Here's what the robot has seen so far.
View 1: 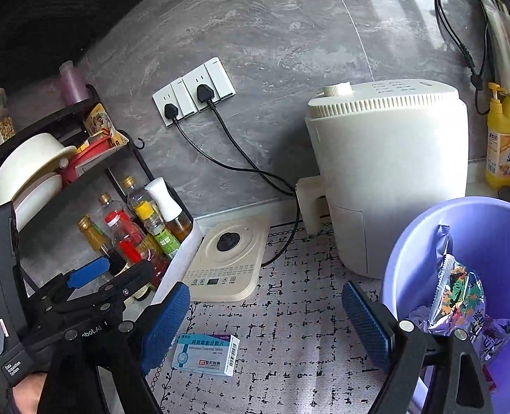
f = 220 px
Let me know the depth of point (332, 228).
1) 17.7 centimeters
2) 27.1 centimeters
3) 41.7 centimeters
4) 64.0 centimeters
3
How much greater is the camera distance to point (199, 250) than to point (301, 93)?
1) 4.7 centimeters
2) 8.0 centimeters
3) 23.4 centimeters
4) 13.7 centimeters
4
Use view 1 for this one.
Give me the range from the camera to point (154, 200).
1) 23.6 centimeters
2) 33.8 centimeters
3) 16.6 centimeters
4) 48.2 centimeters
4
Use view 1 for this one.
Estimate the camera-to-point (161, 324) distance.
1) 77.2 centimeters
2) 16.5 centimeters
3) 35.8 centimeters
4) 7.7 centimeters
4
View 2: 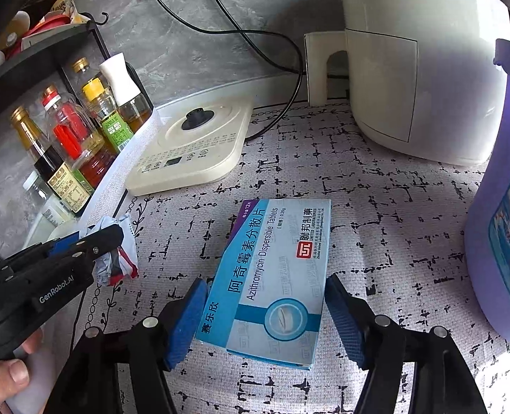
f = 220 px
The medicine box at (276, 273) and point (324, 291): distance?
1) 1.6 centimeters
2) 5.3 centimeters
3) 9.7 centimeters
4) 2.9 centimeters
4
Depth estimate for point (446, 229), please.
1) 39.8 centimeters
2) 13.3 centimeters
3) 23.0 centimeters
2
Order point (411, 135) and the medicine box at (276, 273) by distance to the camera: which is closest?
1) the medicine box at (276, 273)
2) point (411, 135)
1
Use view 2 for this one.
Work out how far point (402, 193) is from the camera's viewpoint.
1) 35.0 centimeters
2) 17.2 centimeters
2
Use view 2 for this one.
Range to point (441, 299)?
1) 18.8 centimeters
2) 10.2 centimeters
2
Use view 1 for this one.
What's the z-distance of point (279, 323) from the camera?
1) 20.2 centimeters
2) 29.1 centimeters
2
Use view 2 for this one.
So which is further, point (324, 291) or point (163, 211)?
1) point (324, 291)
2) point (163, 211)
2
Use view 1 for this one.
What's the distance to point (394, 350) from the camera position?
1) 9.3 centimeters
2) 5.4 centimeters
2
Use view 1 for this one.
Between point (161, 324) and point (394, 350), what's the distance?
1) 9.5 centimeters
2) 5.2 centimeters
1
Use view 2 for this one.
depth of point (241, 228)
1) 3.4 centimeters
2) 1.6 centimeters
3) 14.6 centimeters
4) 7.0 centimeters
3
